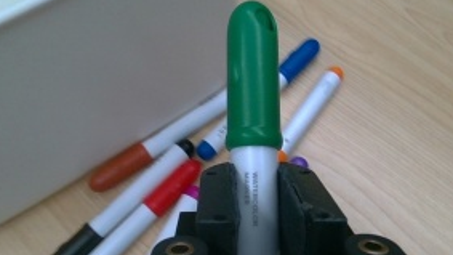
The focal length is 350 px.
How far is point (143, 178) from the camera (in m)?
0.237
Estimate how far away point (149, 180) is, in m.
0.236
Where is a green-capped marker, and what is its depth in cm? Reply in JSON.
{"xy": [253, 77], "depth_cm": 11.5}
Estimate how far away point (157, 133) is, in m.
0.250
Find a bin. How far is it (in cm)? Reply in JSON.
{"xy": [31, 95], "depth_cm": 15.7}
